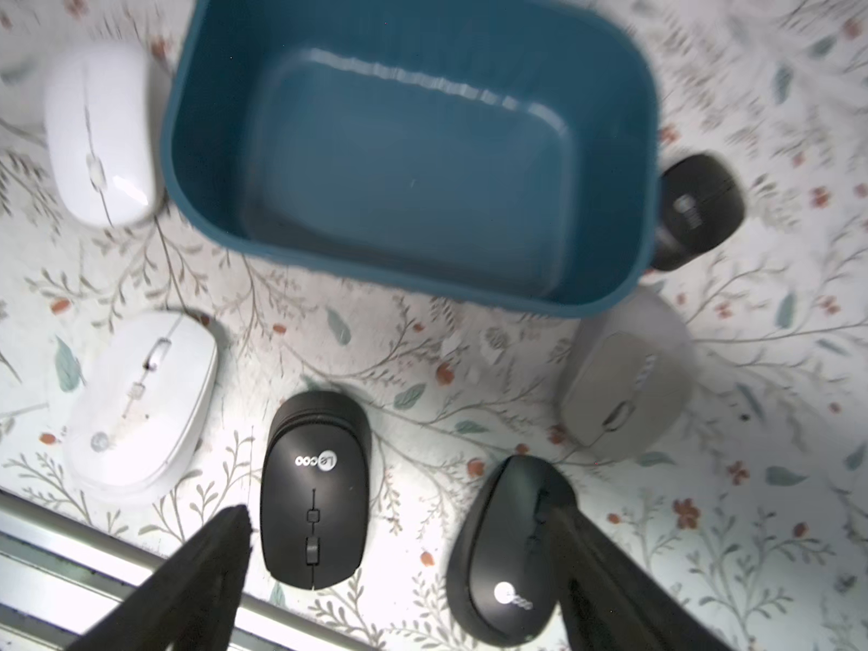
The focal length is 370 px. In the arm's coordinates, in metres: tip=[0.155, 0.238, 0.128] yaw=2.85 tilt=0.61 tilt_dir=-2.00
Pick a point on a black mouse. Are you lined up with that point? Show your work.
Black mouse: pixel (317, 457)
Spot straight below the gripper: (386, 438)
Error right in the picture ≈ -0.036 m
Error up in the picture ≈ -0.004 m
Picture right, in the arm's axes = (cos(yaw), sin(yaw)) = (cos(2.85), sin(2.85)) = (-0.958, 0.287)
Picture up, in the arm's axes = (-sin(yaw), cos(yaw)) = (-0.287, -0.958)
Move = error right × picture right + error up × picture up = -0.036 × (-0.958, 0.287) + (-0.004) × (-0.287, -0.958) = (0.036, -0.006) m
Goal = tip + move = (0.155, 0.238) + (0.036, -0.006) = (0.191, 0.232) m
Distance to move = √(0.036² + (-0.006)²) = 0.036 m
Lined up (within 0.02 m)? 0.036 ≥ 0.02, so no
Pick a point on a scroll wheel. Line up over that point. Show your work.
Scroll wheel: pixel (157, 353)
Spot straight below the gripper: (386, 438)
Error right in the picture ≈ -0.124 m
Error up in the picture ≈ 0.045 m
Picture right, in the arm's axes = (cos(yaw), sin(yaw)) = (cos(2.85), sin(2.85)) = (-0.958, 0.287)
Picture up, in the arm's axes = (-sin(yaw), cos(yaw)) = (-0.287, -0.958)
Move = error right × picture right + error up × picture up = -0.124 × (-0.958, 0.287) + 0.045 × (-0.287, -0.958) = (0.106, -0.079) m
Goal = tip + move = (0.155, 0.238) + (0.106, -0.079) = (0.261, 0.159) m
Distance to move = √(0.106² + (-0.079)²) = 0.132 m
Lined up before moving (within 0.02 m)? 0.132 ≥ 0.02, so no
